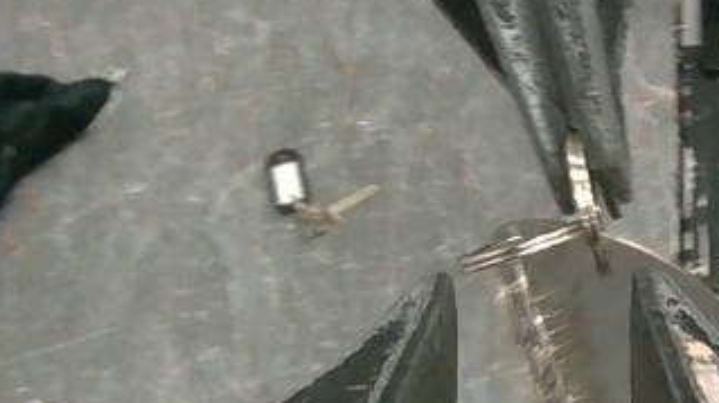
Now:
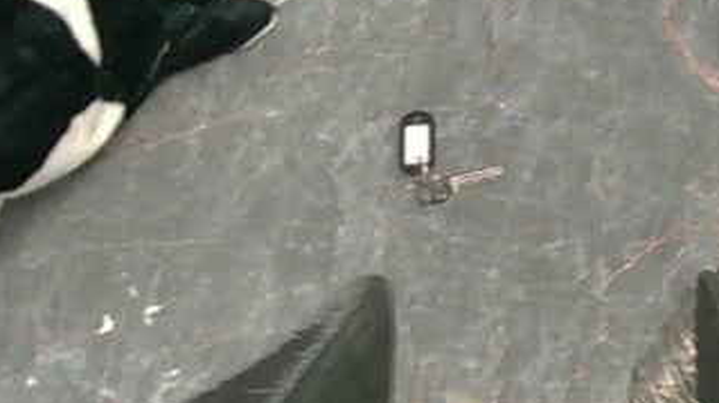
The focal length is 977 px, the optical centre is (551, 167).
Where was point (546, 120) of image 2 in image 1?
[409, 126]
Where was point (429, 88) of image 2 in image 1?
[288, 124]
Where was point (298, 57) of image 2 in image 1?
[150, 126]
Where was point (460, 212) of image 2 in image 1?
[346, 238]
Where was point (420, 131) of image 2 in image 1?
[288, 169]
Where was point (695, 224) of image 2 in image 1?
hidden
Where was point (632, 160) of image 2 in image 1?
[501, 145]
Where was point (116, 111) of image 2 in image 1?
out of view
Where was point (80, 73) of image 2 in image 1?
out of view
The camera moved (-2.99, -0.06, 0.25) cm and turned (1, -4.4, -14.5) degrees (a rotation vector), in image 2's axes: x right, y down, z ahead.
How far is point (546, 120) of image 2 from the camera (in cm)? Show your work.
Same point in image 1: (409, 126)
Lens distortion: small
Without the rotation = (409, 126) rotated by (-1, 4.4, 14.5) degrees = (497, 119)
Disparity in x = 497 - 546 = -49 px
Pixels from centre = 497 - 551 = -54 px
Depth = (focal length · move right - pixels from centre · move ahead) / disparity = (977 · (-2.99) - (-54) · 0.25) / (-49) = (-2921.23 - (-13.5)) / (-49) = -2907.73 / (-49) = 59.3 cm
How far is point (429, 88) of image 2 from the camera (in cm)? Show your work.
Same point in image 1: (288, 124)
Lens distortion: small
Without the rotation = (288, 124) rotated by (-1, 4.4, 14.5) degrees = (383, 88)
Disparity in x = 383 - 429 = -46 px
Pixels from centre = 383 - 551 = -168 px
Depth = (focal length · move right - pixels from centre · move ahead) / disparity = (977 · (-2.99) - (-168) · 0.25) / (-46) = (-2921.23 - (-42)) / (-46) = -2879.23 / (-46) = 62.6 cm
